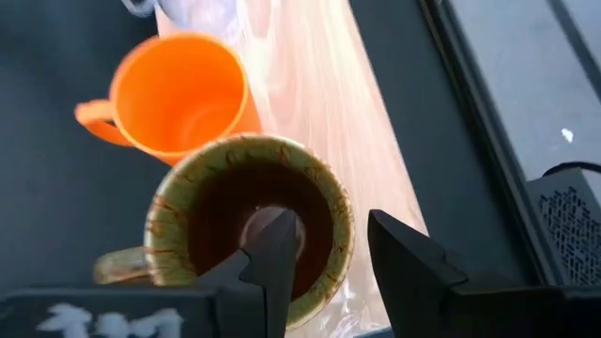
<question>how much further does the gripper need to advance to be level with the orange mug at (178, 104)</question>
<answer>156mm</answer>
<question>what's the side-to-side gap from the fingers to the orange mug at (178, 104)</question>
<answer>112mm left</answer>
